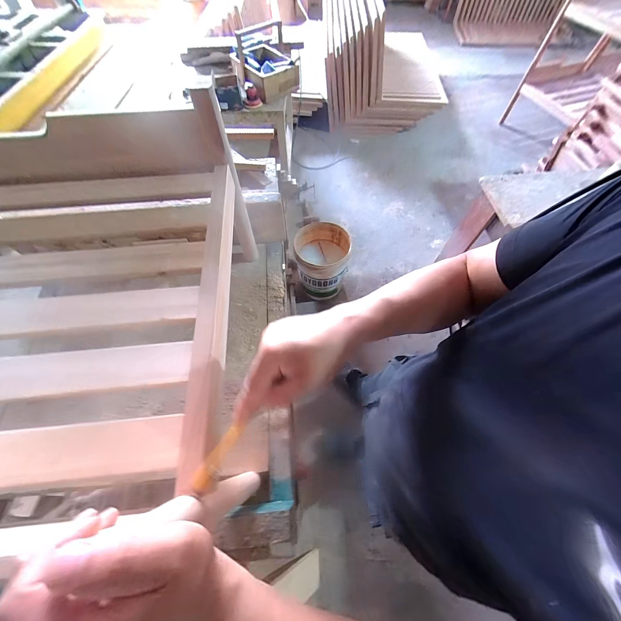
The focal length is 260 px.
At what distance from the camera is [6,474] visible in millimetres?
298

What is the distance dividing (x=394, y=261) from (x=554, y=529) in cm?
170.8

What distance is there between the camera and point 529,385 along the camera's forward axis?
0.638ft

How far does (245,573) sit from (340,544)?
46.15 inches

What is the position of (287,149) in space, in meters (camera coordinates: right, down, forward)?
(-0.177, -1.240, 2.022)

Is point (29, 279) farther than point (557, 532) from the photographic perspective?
Yes

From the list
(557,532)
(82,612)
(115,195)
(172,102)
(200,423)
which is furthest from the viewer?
(172,102)

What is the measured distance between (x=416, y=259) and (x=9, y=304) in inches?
72.11

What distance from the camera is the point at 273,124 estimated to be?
5.433 feet

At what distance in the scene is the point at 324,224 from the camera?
1.413 meters

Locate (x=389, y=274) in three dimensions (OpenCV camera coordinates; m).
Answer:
(0.516, -0.233, 1.706)

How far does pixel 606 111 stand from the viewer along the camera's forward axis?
1.426 m

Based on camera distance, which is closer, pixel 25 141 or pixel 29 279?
pixel 29 279

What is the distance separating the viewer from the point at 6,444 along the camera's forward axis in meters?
0.311

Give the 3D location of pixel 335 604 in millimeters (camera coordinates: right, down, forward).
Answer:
(90, 1054, 940)

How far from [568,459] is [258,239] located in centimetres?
84.8

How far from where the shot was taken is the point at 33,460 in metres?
0.304

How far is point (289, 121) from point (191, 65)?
0.747m

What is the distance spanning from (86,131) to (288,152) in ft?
5.859

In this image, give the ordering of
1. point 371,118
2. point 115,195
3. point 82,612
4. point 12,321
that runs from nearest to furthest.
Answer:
point 82,612 → point 12,321 → point 115,195 → point 371,118

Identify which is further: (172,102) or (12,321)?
(172,102)

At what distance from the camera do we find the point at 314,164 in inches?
83.98

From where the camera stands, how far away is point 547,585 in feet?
0.531
